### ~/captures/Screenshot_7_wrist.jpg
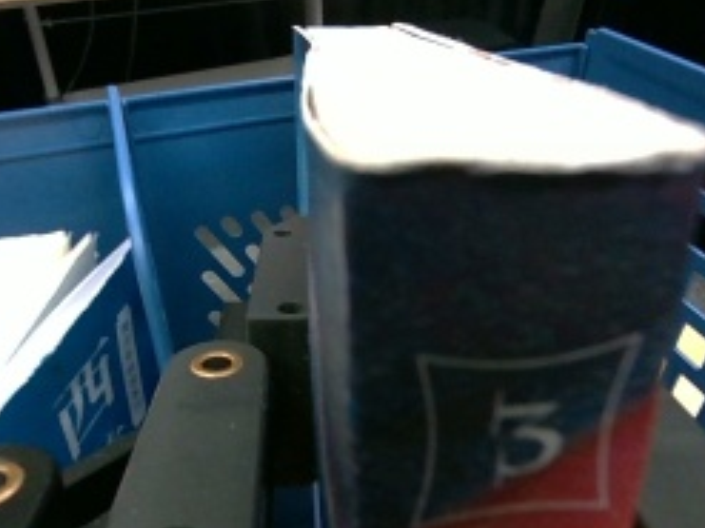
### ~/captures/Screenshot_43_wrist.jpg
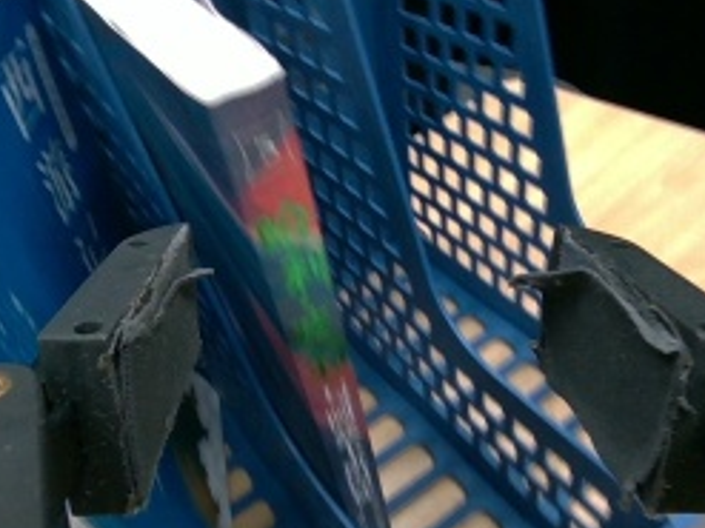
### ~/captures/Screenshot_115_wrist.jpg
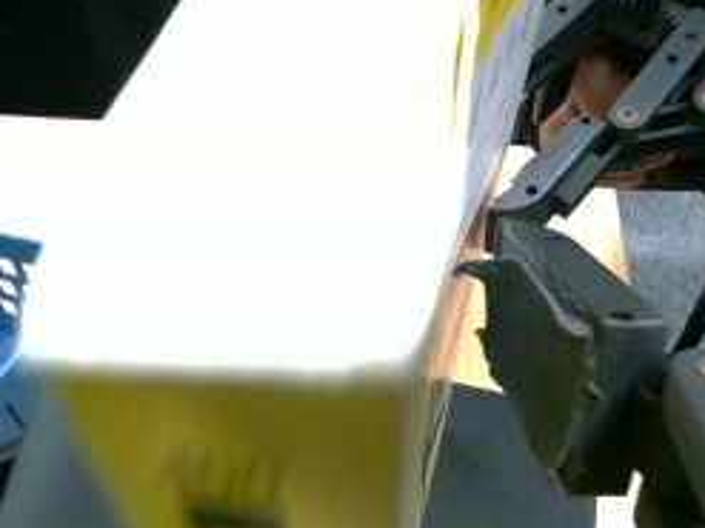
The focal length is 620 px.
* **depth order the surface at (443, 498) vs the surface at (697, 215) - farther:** the surface at (697, 215)
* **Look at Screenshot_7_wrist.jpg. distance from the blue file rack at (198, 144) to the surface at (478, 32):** 188.4 cm
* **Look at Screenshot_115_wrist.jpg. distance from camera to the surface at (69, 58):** 134.0 cm
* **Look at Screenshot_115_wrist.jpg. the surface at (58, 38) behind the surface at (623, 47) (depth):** 109.2 cm
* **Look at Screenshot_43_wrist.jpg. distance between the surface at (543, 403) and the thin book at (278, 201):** 25.2 cm
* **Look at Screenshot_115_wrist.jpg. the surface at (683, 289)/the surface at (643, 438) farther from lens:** the surface at (683, 289)
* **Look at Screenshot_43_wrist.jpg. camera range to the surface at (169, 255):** 9.7 cm
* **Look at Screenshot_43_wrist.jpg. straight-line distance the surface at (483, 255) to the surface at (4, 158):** 26.0 cm
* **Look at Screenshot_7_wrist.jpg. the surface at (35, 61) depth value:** 150.0 cm
